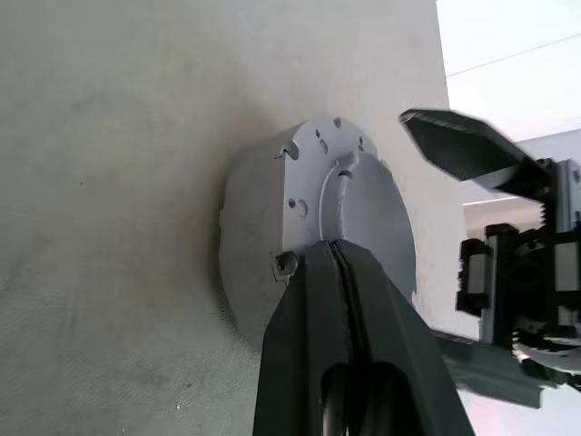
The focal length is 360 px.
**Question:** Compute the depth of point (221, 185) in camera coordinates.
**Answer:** 13.4 centimeters

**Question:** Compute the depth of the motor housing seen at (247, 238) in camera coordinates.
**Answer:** 10.7 centimeters

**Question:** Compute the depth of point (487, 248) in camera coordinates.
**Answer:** 15.4 centimeters

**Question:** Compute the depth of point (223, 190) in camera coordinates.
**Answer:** 13.4 centimeters

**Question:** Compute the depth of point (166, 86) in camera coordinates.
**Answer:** 11.9 centimeters

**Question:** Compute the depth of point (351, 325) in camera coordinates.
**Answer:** 6.5 centimeters

